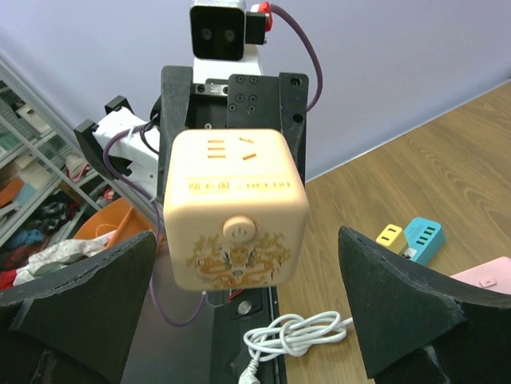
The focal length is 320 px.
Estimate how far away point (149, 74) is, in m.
0.687
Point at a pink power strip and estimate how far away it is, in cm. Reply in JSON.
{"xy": [492, 275], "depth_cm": 39.6}
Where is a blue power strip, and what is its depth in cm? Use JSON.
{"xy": [425, 235], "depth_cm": 49.2}
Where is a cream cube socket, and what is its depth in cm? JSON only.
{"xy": [236, 203], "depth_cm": 11.6}
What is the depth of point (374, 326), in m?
0.103
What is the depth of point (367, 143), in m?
0.832
